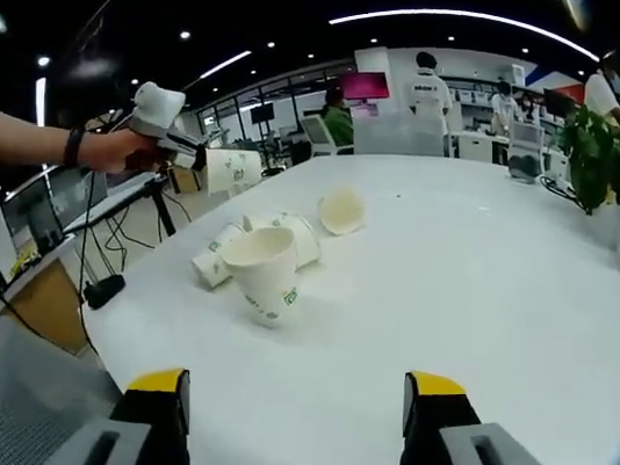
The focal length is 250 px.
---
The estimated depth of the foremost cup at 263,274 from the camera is 8.4 inches.
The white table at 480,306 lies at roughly 8.8 inches from the camera.
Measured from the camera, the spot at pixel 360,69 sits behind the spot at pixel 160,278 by 143.0 inches.
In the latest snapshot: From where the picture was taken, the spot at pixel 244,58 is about 154.3 inches away.
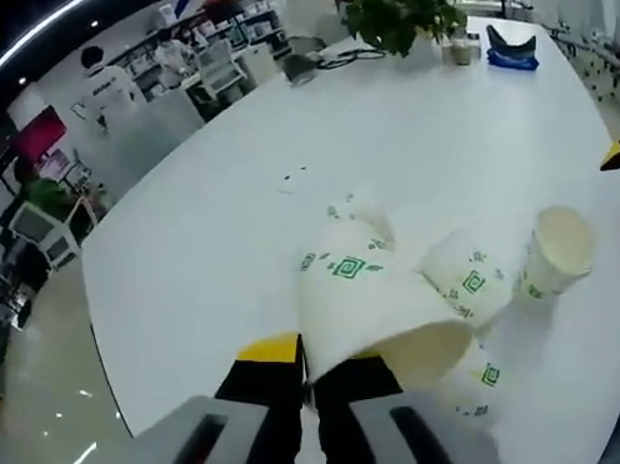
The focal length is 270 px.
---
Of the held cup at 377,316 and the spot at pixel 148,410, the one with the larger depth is the spot at pixel 148,410.
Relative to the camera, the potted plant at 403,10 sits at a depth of 18.7 inches.
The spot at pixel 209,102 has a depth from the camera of 99.5 inches.
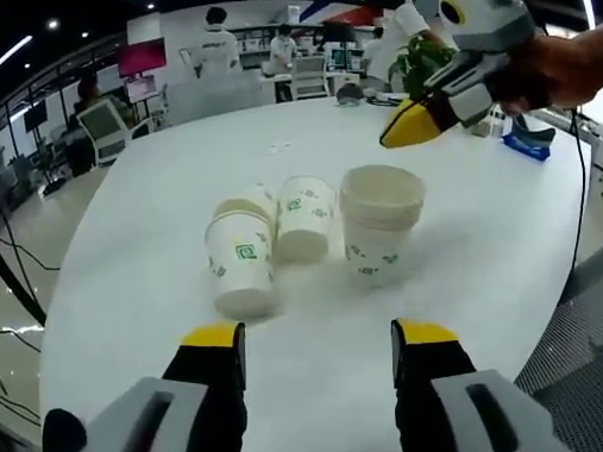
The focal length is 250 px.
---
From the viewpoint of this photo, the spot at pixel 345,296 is 9.5 inches away.
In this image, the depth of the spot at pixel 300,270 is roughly 10.8 inches.
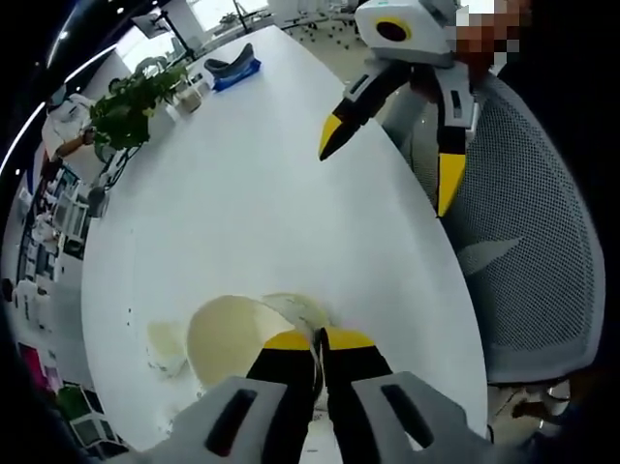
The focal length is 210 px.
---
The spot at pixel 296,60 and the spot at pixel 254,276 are 25.9 inches apart.
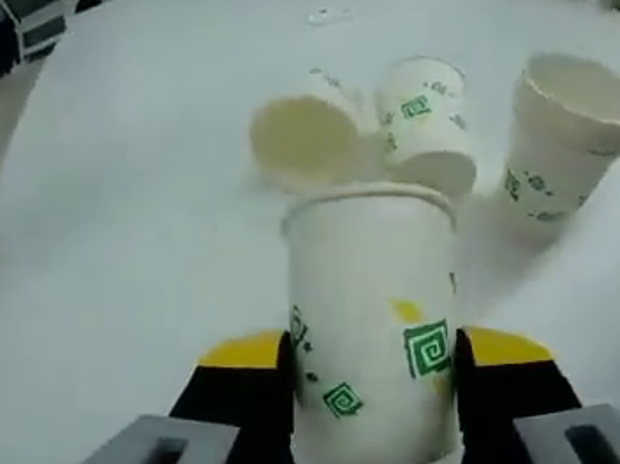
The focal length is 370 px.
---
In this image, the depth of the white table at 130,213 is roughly 10.6 inches.
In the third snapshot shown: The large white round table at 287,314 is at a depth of 9.1 inches.
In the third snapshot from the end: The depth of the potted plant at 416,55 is 23.7 inches.
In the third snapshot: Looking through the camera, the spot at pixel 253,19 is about 142.6 inches away.
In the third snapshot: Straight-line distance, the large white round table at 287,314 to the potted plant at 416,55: 32.0 inches.
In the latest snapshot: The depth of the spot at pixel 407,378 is 3.8 inches.
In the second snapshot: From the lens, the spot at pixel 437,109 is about 18.5 inches away.
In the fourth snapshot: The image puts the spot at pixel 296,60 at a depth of 19.2 inches.
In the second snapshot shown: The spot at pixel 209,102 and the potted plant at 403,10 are 102.6 inches apart.
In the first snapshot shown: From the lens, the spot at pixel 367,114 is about 108.8 inches away.
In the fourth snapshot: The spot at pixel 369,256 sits 9.2 inches from the camera.
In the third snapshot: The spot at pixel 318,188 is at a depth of 11.4 inches.
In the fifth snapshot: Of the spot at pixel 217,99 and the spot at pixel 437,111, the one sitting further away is the spot at pixel 217,99.
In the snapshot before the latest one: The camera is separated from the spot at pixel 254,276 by 10.1 inches.
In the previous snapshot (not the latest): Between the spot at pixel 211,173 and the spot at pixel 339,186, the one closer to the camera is the spot at pixel 339,186.
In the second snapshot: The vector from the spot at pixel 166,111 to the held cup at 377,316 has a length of 39.0 inches.
